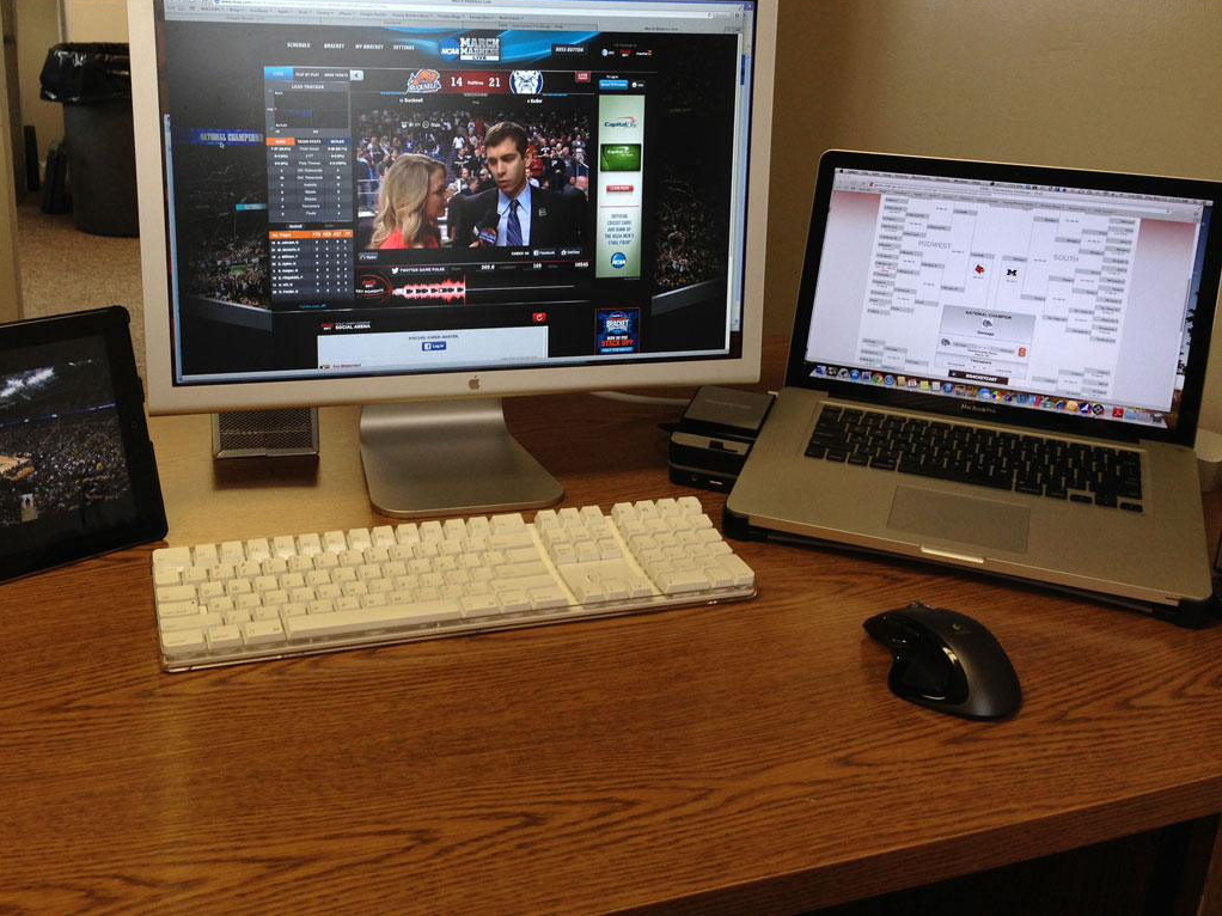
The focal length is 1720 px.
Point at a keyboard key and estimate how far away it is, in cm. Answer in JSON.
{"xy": [371, 620], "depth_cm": 121.5}
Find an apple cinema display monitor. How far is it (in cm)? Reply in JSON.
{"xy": [493, 248], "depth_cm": 141.9}
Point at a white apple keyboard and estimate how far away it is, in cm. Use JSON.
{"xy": [435, 579], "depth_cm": 125.9}
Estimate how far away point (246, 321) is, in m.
1.38
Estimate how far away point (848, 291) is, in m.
1.50
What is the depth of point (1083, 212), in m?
1.44
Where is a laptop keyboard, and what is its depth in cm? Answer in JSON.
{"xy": [979, 456], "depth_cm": 144.1}
